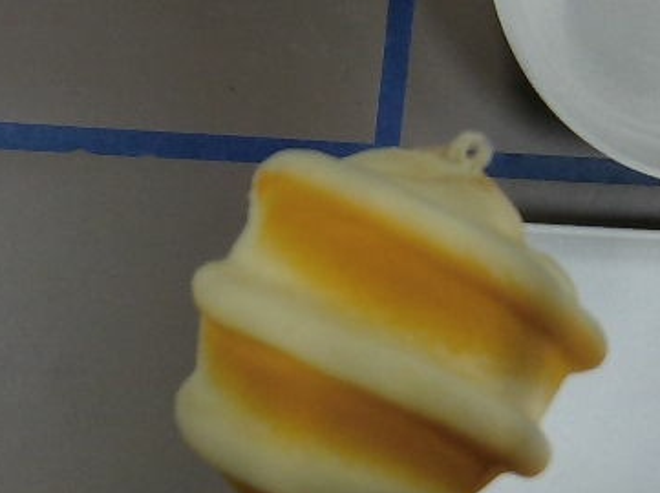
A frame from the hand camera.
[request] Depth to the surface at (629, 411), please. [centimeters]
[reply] About 37.6 centimeters
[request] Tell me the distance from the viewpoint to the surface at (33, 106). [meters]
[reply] About 0.297 meters
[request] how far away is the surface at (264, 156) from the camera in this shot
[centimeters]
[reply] About 31.8 centimeters
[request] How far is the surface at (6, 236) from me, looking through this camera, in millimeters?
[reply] About 308 millimeters
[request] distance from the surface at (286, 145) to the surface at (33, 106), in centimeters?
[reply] About 9.3 centimeters
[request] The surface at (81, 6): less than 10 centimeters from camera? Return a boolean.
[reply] False
